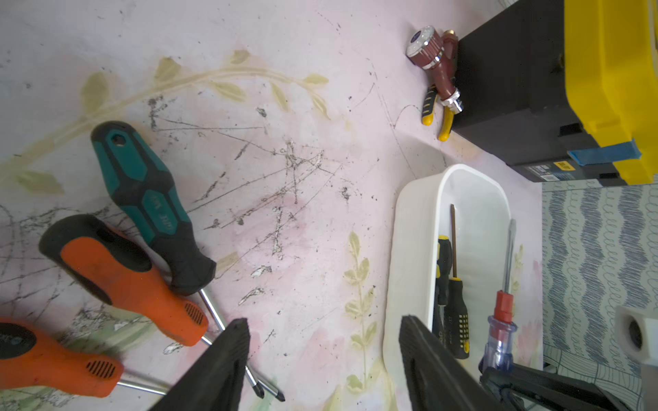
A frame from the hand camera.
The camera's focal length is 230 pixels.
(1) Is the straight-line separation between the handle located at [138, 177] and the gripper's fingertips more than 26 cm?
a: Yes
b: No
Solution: b
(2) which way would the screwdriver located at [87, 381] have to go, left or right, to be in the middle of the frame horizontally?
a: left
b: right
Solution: b
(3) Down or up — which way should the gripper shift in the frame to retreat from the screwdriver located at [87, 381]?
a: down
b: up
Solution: b
